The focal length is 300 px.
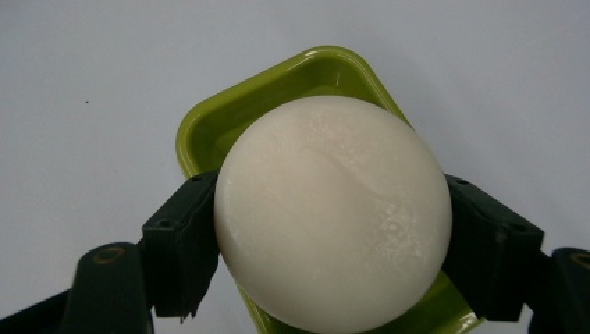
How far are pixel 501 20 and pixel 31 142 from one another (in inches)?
11.00

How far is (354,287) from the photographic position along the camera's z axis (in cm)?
6.8

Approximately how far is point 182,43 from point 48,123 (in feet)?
0.288

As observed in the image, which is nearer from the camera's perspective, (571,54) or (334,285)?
(334,285)

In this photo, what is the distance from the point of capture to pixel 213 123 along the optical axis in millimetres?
135

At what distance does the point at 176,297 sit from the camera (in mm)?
65

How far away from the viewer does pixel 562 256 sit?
6.2 centimetres

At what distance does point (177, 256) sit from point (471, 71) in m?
0.181

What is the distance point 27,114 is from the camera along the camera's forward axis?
17.0 centimetres

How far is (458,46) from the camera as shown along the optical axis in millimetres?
175

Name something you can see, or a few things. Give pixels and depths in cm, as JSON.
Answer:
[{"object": "green soap dish", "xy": [230, 110], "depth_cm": 13.5}, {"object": "round white soap", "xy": [333, 212], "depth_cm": 7.1}]

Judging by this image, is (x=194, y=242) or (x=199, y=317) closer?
(x=194, y=242)

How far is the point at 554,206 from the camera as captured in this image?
15.0 cm

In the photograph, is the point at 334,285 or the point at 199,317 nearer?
the point at 334,285

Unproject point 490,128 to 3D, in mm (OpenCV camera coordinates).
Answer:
(106, -21, 162)

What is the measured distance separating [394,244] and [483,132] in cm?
12.6

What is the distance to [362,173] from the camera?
0.239 ft

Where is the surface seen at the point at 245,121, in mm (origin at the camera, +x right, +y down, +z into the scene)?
(-23, -22, 146)
